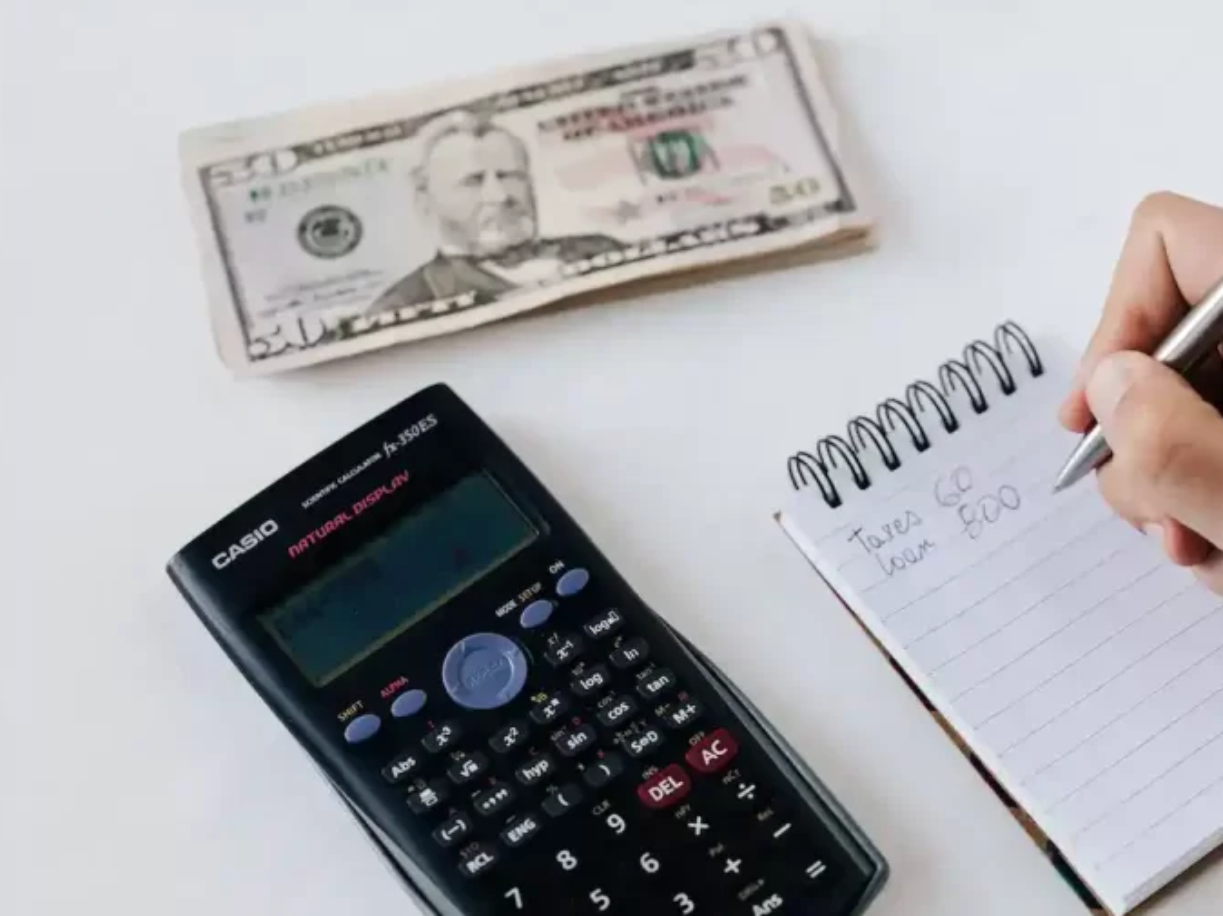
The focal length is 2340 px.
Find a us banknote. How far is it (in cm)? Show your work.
Position in the image: (512, 193)
Endpoints: (202, 253), (839, 133)
Span in the image = √((839 - 202)² + (253 - 133)²) = 648 px
Actual span ≈ 16.1 cm
Depth = focal length × actual span / span in the image = 2340 × 16.1 / 648 = 58.1 cm
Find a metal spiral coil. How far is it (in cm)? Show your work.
Position in the image: (911, 412)
Endpoints: (797, 488), (1031, 341)
Span in the image = √((1031 - 797)² + (488 - 341)²) = 276 px
Actual span ≈ 6.3 cm
Depth = focal length × actual span / span in the image = 2340 × 6.3 / 276 = 53.4 cm
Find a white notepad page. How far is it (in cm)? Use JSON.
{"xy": [1078, 648], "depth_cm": 49.6}
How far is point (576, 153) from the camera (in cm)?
58.8
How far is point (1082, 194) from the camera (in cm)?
57.3
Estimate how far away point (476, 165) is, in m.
0.585
